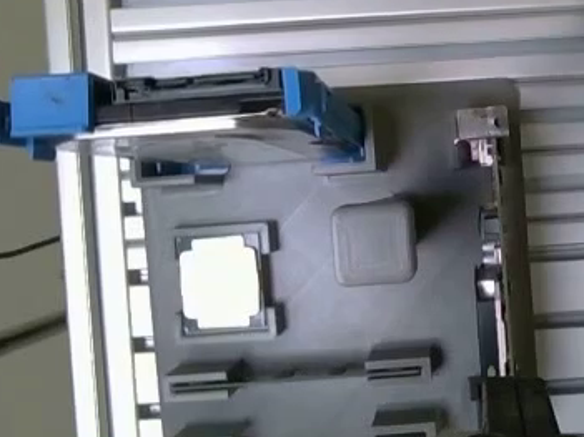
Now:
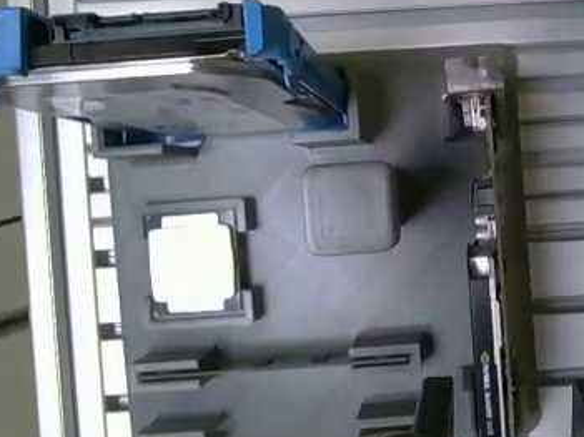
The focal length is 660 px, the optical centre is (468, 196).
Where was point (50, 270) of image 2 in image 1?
[87, 287]
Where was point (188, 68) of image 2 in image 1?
[232, 124]
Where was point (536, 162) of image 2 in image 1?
[537, 187]
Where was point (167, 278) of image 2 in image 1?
[197, 297]
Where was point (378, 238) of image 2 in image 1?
[400, 271]
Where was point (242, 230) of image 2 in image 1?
[265, 251]
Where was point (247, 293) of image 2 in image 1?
[270, 310]
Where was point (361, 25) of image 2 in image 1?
[375, 61]
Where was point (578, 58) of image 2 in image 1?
[576, 92]
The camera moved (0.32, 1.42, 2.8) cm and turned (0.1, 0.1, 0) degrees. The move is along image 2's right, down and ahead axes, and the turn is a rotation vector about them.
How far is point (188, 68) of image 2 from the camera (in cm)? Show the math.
Same point in image 1: (232, 124)
Lens distortion: small
With the camera's turn undone = (232, 124) rotated by (-0.1, -0.1, 0) degrees = (231, 125)
Parallax in y = 125 − 68 = 57 px
Pixels from centre = 125 − 196 = -71 px
Depth = (focal length × move down − pixels from centre × move ahead) ÷ parallax = (660 × 1.42 − (-71) × 2.8) ÷ 57 = (937.2 − (-198.8)) ÷ 57 = 1136 ÷ 57 = 19.9 cm
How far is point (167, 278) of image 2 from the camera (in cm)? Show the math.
Same point in image 1: (197, 297)
Lens distortion: small
With the camera's turn undone = (197, 297) rotated by (-0.1, -0.1, 0) degrees = (196, 298)
Parallax in x = 196 − 167 = 29 px
Pixels from centre = 196 − 468 = -272 px
Depth = (focal length × move right − pixels from centre × move ahead) ÷ parallax = (660 × 0.32 − (-272) × 2.8) ÷ 29 = (211.2 − (-761.6)) ÷ 29 = 972.8 ÷ 29 = 33.5 cm
